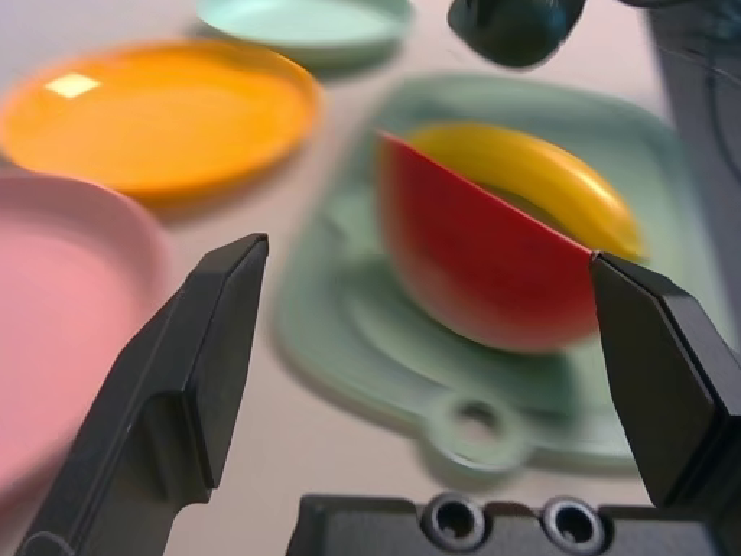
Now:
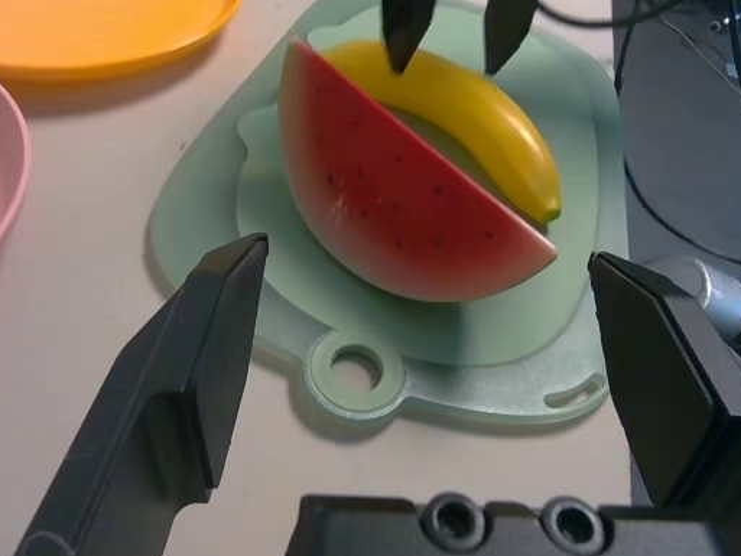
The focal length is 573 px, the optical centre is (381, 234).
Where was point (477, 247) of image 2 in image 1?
[576, 296]
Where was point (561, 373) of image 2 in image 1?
hidden
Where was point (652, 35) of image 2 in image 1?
[698, 81]
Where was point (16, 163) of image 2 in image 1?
[159, 269]
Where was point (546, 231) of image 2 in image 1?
hidden
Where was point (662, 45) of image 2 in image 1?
[711, 89]
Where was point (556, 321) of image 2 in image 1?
hidden
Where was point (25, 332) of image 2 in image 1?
hidden
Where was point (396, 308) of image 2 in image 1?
[504, 364]
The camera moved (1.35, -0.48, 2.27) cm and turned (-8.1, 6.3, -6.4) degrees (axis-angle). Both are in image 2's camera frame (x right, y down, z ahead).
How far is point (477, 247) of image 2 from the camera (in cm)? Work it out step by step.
Match in image 1: (576, 296)
Lens distortion: small
Corrected for the turn = (576, 296) rotated by (8.1, -6.3, 6.4) degrees = (504, 231)
Parallax in x = 504 − 477 = 27 px
Pixels from centre = 504 − 381 = 123 px
Depth = (focal length × move right − pixels from centre × move ahead) / parallax = (573 × 1.35 − 123 × 2.27) / 27 = (773.55 − 279.21) / 27 = 494.34 / 27 = 18.3 cm
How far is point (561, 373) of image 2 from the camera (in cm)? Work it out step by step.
Match in image 1: hidden, so can't triangulate
Depth ≈ 20.7 cm
